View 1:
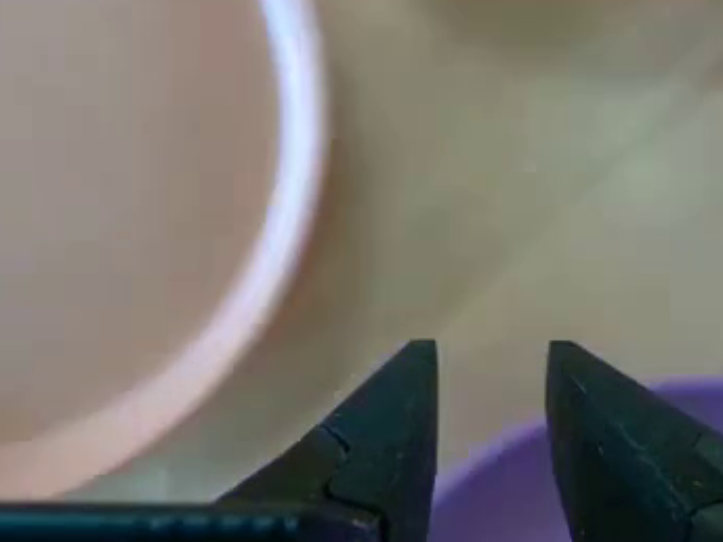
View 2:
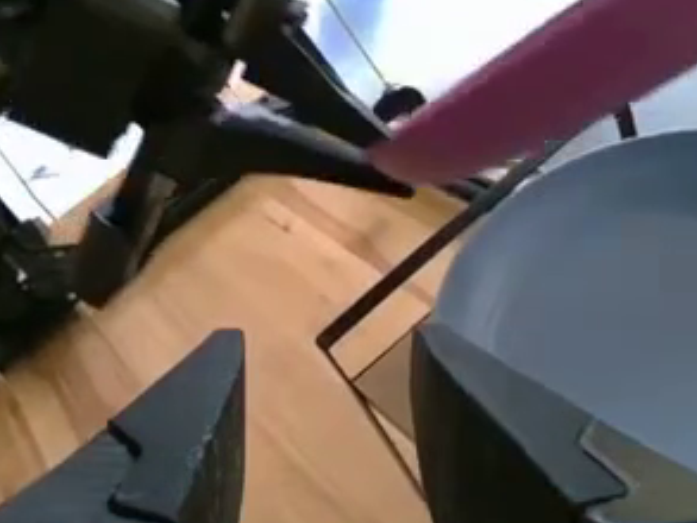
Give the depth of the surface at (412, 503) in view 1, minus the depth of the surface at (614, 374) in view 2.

-26.2 cm

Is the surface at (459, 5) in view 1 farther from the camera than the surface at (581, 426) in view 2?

yes

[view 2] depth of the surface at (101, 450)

~6.8 cm

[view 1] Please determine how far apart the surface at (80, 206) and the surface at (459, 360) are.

~10.2 cm

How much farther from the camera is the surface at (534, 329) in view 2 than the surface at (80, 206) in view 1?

18.7 cm

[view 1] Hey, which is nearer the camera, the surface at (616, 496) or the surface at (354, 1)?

the surface at (616, 496)

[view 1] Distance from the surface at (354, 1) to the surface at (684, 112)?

~9.4 cm

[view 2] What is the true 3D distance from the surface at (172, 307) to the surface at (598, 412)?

~46.7 cm

